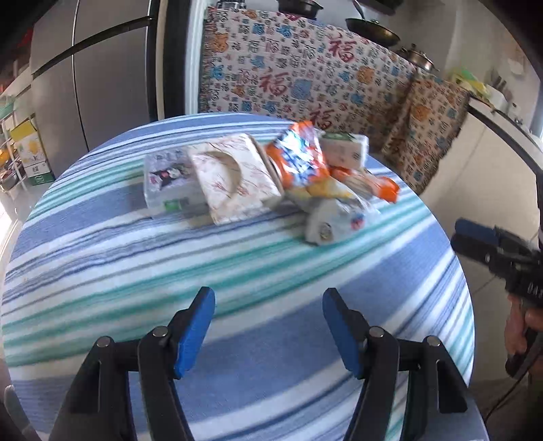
1. Quick one: depth of the tissue pack at pixel [168, 183], in cm? Answer in JSON.
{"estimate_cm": 17.6}
2. The patterned cloth at pixel [305, 68] or the white wrapper at pixel [335, 217]: which one is nearer the camera? Answer in JSON.
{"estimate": "white wrapper"}
3. I want to know how far the patterned tissue box at pixel [230, 176] is from the camera. I need it in cm. Answer in JSON.
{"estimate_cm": 18.0}
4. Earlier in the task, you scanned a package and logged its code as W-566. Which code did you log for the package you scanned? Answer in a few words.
Code W-566
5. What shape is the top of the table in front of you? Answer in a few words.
Rounded, with curved edges
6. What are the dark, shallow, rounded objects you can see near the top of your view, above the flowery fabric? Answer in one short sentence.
They look like cooking pans.
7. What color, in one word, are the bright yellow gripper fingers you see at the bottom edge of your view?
Black
